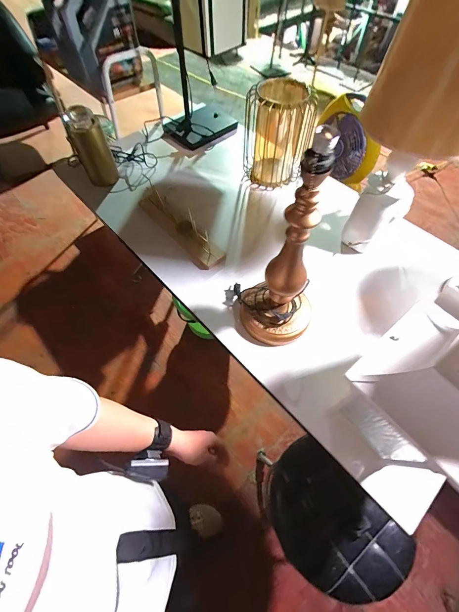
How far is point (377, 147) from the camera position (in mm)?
1235

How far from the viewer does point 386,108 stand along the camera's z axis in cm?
55.6

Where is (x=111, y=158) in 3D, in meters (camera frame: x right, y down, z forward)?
(-0.350, -0.435, 0.836)

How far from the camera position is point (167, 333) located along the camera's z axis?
164.3 cm

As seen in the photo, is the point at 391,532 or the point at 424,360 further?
the point at 391,532

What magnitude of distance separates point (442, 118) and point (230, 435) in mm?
1354

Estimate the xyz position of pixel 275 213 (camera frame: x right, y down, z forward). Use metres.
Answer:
(0.155, -0.314, 0.957)

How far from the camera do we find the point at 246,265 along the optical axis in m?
0.863

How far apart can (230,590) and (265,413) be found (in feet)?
2.209

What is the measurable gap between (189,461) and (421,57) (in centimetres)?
82.7

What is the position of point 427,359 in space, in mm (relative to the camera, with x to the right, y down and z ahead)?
(259, 70, 370)

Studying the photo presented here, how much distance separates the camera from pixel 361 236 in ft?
2.656

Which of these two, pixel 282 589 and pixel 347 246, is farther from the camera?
pixel 282 589

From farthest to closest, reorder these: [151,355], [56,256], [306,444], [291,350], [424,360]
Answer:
[56,256], [151,355], [306,444], [291,350], [424,360]

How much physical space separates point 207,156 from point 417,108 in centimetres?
74.7

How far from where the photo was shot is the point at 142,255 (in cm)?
81.3

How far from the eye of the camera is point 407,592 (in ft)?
3.769

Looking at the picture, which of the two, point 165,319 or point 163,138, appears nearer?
point 163,138

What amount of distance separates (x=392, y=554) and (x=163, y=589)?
0.554m

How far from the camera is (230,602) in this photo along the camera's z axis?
3.603ft

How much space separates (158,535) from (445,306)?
1.951ft

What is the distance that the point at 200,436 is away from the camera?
1.865 feet

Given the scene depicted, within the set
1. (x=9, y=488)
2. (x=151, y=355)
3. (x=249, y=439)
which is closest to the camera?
(x=9, y=488)
